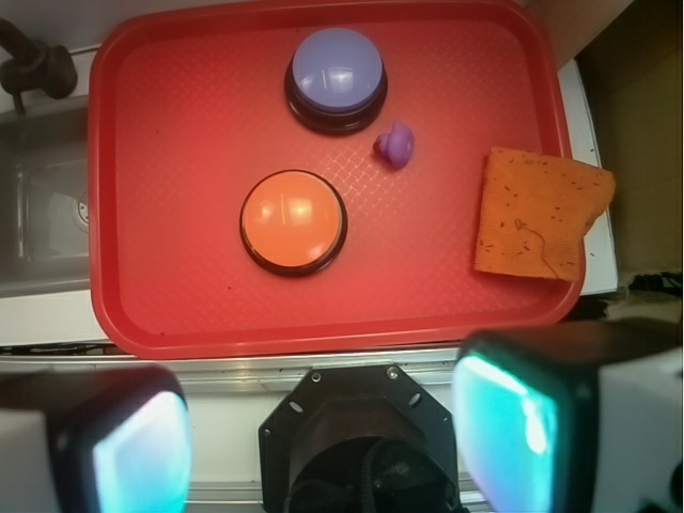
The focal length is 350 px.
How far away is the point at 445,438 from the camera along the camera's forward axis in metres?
0.26

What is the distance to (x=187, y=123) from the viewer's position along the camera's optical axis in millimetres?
297

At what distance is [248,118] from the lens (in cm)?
29.8

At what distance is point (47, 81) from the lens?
0.28 m

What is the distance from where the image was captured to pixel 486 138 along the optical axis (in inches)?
11.80

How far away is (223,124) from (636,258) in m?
0.38

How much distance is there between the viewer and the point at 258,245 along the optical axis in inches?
10.30

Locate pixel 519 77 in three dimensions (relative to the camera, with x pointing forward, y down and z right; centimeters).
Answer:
(30.4, -16.7, 17.6)

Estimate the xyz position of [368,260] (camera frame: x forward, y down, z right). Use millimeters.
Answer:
(291, -1, 36)

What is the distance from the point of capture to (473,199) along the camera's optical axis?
295 mm

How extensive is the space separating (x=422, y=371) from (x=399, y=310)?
0.05m

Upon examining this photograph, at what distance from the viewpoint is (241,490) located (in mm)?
283

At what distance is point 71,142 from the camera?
0.993 ft

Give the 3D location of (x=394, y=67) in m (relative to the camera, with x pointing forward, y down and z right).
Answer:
(0.304, -0.170, 0.062)

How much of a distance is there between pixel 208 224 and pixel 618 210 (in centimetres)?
36.7

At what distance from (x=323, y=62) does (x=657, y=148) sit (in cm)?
27.9

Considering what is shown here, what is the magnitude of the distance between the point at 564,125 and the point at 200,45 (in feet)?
1.07

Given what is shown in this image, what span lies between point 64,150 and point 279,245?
0.23 metres
